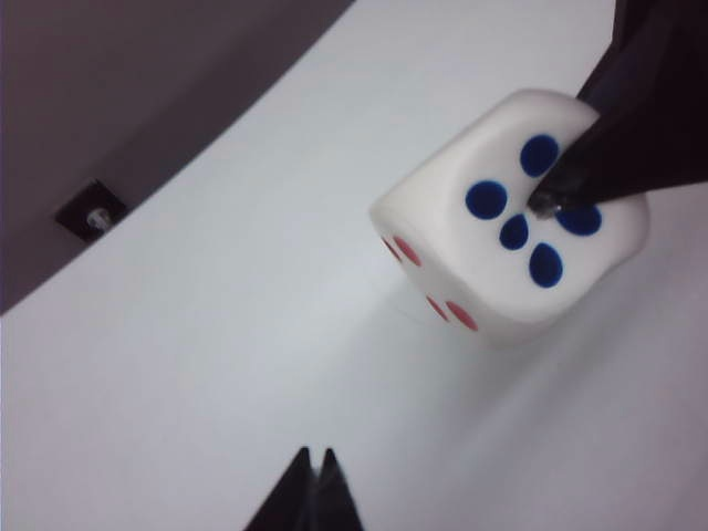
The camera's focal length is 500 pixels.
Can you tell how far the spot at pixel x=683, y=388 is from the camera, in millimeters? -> 305mm or so.
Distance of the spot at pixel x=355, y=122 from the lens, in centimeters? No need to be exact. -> Estimated at 42cm.
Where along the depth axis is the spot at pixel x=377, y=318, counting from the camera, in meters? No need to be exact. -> That's 0.35m.
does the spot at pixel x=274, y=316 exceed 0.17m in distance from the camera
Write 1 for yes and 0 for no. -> 1
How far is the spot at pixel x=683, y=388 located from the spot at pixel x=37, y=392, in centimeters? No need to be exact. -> Close to 43cm.
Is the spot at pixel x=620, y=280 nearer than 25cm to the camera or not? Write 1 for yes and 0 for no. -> 0
